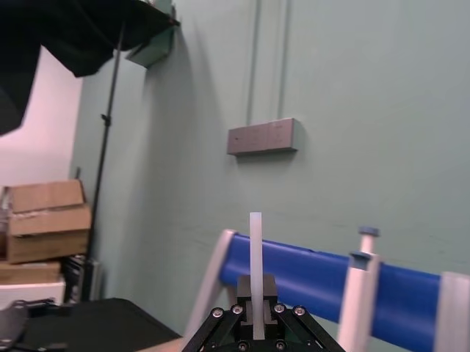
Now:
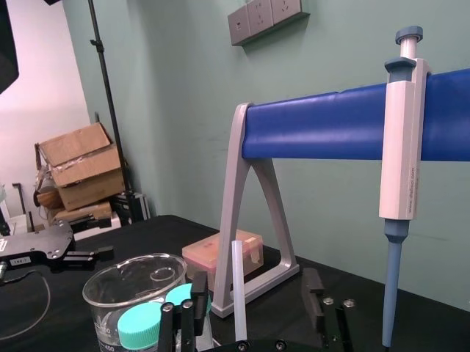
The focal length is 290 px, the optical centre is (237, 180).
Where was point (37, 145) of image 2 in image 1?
[7, 188]
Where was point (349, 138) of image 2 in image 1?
[315, 295]
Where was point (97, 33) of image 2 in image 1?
[109, 110]
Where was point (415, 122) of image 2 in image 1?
[368, 304]
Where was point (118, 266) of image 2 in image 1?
out of view
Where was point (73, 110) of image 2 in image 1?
[56, 159]
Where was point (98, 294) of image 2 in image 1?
out of view
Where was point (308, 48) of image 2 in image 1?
[291, 175]
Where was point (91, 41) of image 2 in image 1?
[102, 115]
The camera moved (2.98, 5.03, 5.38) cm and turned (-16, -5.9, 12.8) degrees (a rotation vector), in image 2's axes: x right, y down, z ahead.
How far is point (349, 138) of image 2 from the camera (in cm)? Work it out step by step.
In image 1: (315, 295)
Lens distortion: small
Without the rotation = (315, 295) rotated by (16, 5.9, -12.8) degrees = (357, 189)
Parallax in y = 189 - 138 = 51 px
Pixels from centre = 189 - 180 = 9 px
Depth = (focal length * move down - pixels from centre * move ahead) / parallax = (290 * 5.03 - 9 * 5.38) / 51 = (1458.7 - 48.42) / 51 = 1410.28 / 51 = 27.7 cm
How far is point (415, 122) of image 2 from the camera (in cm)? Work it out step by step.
In image 1: (368, 304)
Lens distortion: small
Without the rotation = (368, 304) rotated by (16, 5.9, -12.8) degrees = (412, 187)
Parallax in y = 187 - 122 = 65 px
Pixels from centre = 187 - 180 = 7 px
Depth = (focal length * move down - pixels from centre * move ahead) / parallax = (290 * 5.03 - 7 * 5.38) / 65 = (1458.7 - 37.66) / 65 = 1421.04 / 65 = 21.9 cm
